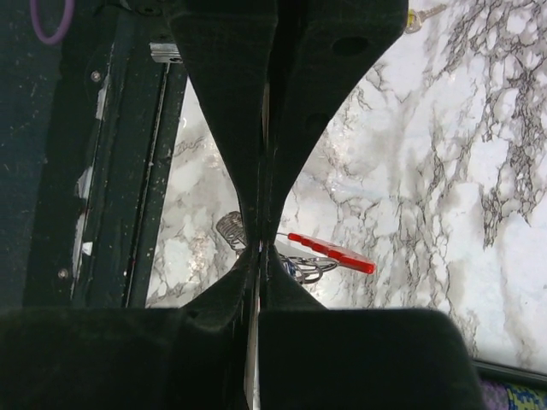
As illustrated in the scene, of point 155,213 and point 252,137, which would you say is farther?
point 155,213

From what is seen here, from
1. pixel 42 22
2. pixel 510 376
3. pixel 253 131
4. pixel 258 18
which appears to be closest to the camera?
pixel 258 18

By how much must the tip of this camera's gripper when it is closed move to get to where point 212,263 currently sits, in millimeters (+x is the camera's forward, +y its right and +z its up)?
(247, -69, -47)

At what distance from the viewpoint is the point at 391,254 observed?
0.386 m

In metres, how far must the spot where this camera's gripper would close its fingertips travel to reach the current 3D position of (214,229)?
0.254

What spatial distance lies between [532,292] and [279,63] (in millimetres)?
436

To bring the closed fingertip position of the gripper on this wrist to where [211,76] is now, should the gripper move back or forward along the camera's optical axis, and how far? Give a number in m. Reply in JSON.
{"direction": "back", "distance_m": 0.067}

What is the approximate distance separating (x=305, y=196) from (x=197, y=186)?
0.419 feet

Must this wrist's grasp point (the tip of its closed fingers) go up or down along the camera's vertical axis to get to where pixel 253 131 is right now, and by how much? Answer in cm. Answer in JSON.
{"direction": "up", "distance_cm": 4.3}

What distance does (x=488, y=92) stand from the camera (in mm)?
378

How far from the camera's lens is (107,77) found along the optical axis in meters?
0.393

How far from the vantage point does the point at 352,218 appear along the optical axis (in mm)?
388

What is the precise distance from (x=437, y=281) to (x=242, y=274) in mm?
348

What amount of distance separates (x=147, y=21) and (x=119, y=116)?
0.117m

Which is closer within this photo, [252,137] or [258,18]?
[258,18]

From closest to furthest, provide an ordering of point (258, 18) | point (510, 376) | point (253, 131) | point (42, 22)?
point (258, 18)
point (253, 131)
point (510, 376)
point (42, 22)

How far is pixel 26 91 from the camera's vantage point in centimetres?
39.9

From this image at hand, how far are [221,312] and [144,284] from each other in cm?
36.3

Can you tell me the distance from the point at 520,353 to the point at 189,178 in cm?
43.3

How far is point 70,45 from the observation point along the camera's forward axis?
0.395 m

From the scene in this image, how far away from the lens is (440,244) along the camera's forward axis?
15.11 inches

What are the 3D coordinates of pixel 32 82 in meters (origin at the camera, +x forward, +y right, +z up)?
(0.398, -0.292, 0.149)

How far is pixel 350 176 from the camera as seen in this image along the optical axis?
387 millimetres

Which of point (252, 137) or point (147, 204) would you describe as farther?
point (147, 204)

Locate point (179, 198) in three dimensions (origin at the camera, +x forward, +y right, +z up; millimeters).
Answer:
(396, -114, 10)

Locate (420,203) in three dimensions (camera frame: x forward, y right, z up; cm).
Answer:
(38.4, 16.7, 0.4)

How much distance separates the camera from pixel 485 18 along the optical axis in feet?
1.234
